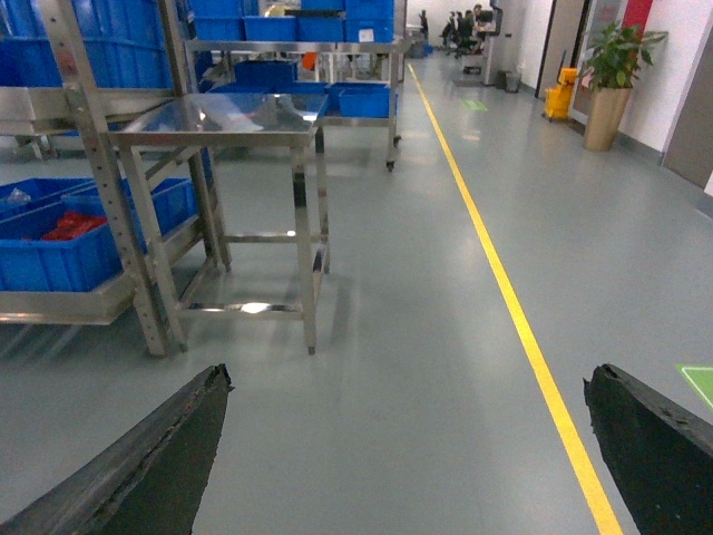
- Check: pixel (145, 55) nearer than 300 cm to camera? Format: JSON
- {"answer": true}
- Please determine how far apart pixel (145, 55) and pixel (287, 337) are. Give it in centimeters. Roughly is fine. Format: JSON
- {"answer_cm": 112}
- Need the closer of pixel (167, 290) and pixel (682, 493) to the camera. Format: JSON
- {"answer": "pixel (682, 493)"}
